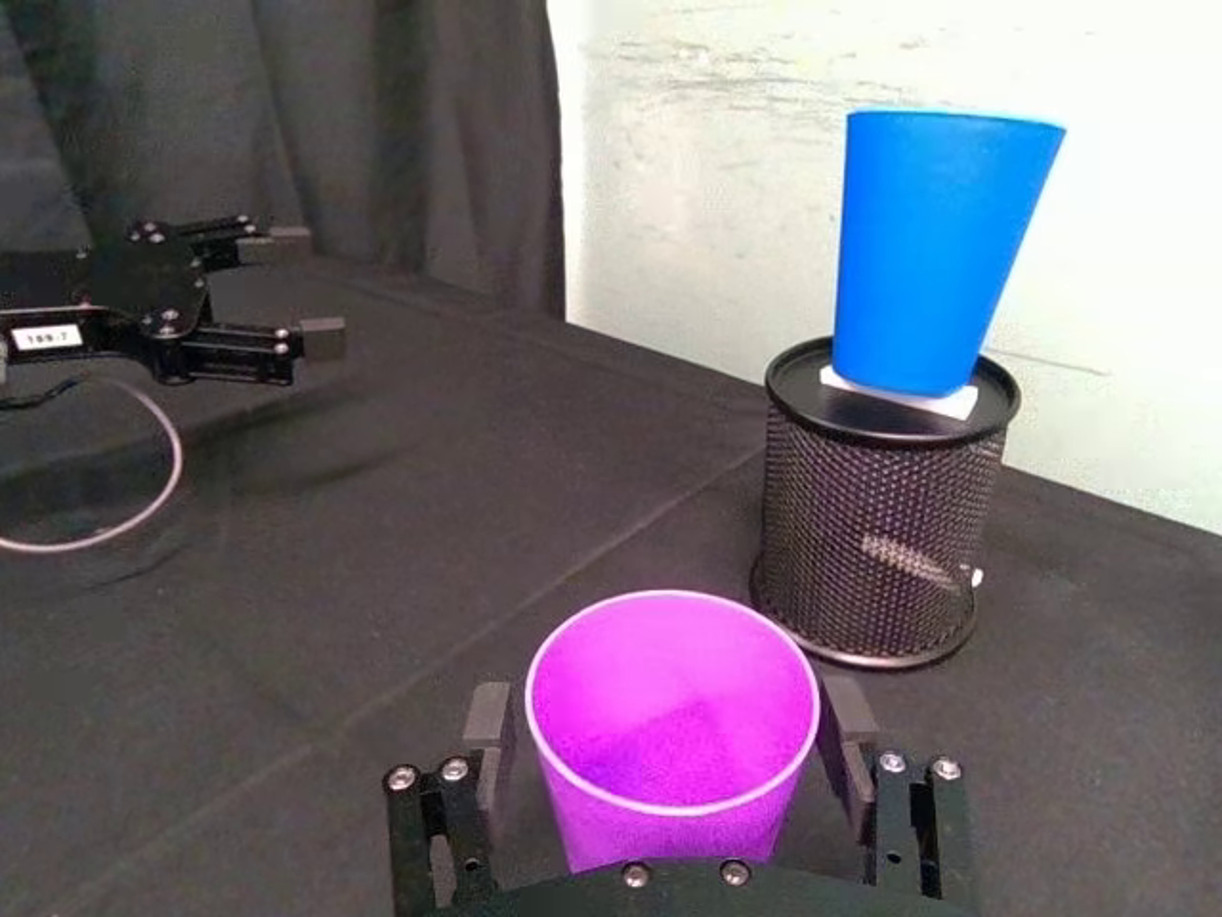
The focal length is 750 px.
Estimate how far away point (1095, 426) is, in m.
0.630
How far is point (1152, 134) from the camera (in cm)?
53.2
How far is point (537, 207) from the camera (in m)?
0.887
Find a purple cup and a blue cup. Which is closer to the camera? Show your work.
Purple cup: pixel (673, 702), depth: about 17.0 cm
Blue cup: pixel (944, 186), depth: about 20.9 cm
Depths: 17.0 < 20.9
Closer: purple cup
